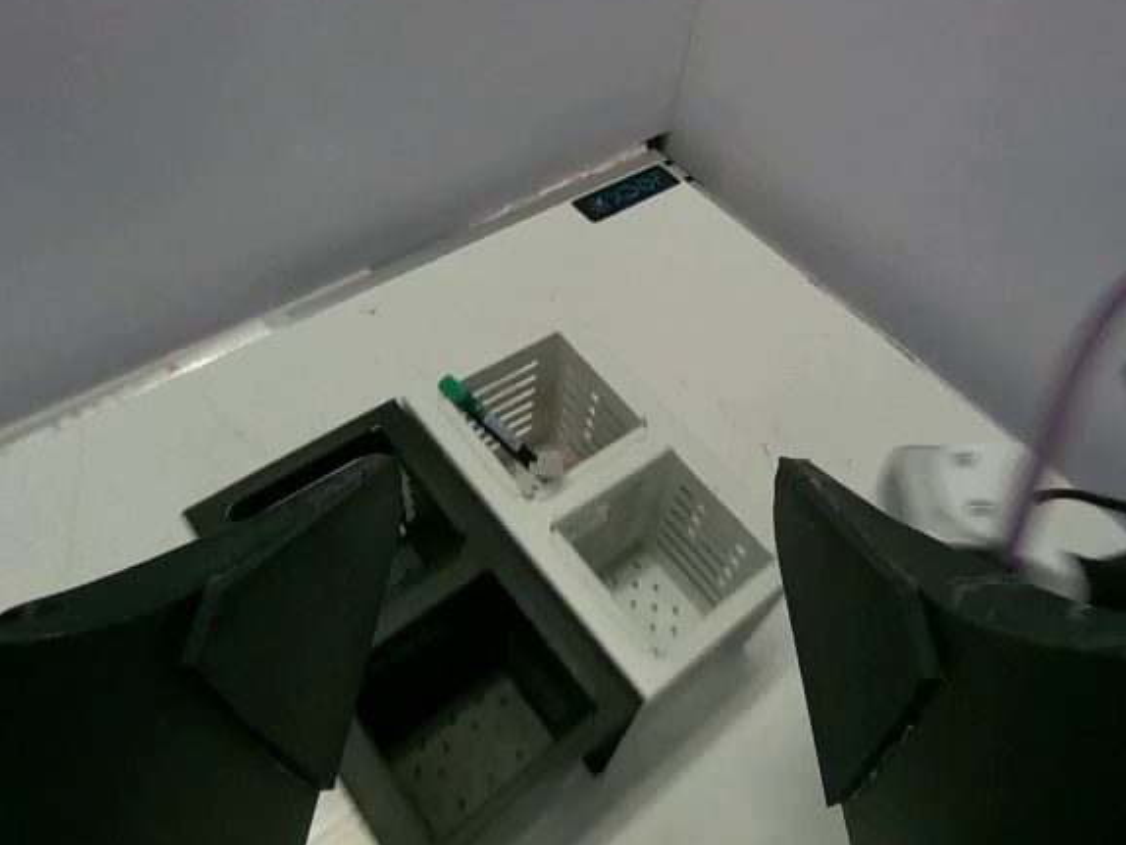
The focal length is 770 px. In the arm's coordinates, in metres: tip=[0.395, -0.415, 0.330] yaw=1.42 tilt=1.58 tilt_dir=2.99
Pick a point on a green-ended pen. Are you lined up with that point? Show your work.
Green-ended pen: pixel (487, 420)
Where the gripper would land if lowered straight down: (511, 812)
Error right in the picture ≈ -0.031 m
Error up in the picture ≈ 0.159 m
Picture right, in the arm's axes = (cos(yaw), sin(yaw)) = (cos(1.42), sin(1.42)) = (0.150, 0.989)
Picture up, in the arm's axes = (-sin(yaw), cos(yaw)) = (-0.989, 0.150)
Move = error right × picture right + error up × picture up = -0.031 × (0.150, 0.989) + 0.159 × (-0.989, 0.150) = (-0.162, -0.007) m
Goal = tip + move = (0.395, -0.415) + (-0.162, -0.007) = (0.233, -0.422) m
Length of the move = √((-0.162)² + (-0.007)²) = 0.162 m
Lined up (within 0.02 m)? 0.162 ≥ 0.02, so no
